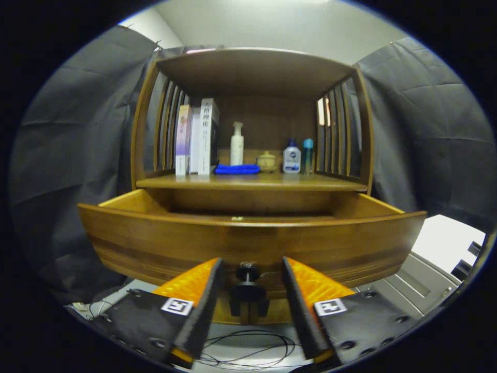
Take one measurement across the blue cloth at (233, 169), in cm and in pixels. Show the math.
True size ≈ 13.5 cm
Opposite edges: (215, 169), (260, 169)
Size in the image = 260 - 215 = 45 px
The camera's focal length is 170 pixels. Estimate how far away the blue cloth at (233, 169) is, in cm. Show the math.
Depth = focal length × true size / size in the image = 170 × 13.5 / 45 = 51.0 cm
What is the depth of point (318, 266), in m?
0.165
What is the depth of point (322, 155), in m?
0.618
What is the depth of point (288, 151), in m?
0.563
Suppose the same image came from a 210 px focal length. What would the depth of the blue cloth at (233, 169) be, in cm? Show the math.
Depth = focal length × true size / size in the image = 210 × 13.5 / 45 = 63.0 cm
